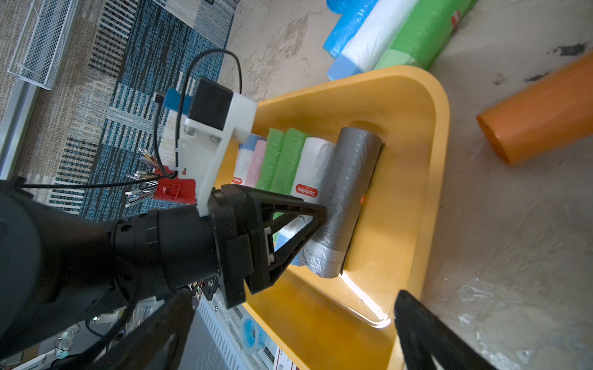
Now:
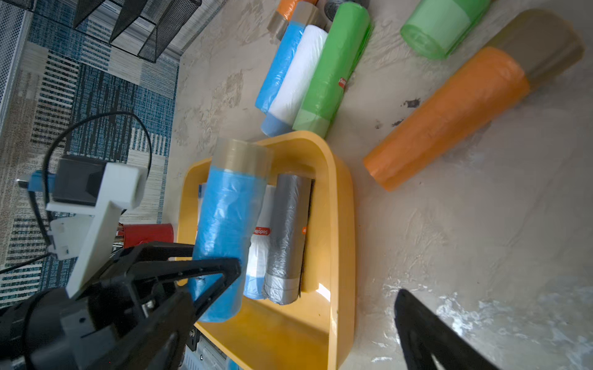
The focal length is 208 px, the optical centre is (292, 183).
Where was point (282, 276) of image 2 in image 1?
[328, 245]
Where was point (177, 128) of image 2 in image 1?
[223, 79]
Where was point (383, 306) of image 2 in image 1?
[458, 311]
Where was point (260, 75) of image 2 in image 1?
[330, 19]
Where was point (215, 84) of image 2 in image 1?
[272, 32]
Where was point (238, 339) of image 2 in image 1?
[263, 301]
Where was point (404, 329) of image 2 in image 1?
on the gripper
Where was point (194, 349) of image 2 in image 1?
[209, 298]
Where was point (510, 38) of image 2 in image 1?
out of view
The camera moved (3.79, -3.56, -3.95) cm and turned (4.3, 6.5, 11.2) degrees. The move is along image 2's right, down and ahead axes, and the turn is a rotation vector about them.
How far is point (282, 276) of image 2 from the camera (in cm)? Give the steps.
Match in image 1: (328, 245)
Lens distortion: small, but non-square pixels can throw off triangulation
Depth ~ 25.3 cm
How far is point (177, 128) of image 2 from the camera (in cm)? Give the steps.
Match in image 1: (223, 79)
Lens distortion: small, but non-square pixels can throw off triangulation
Depth ~ 70.3 cm
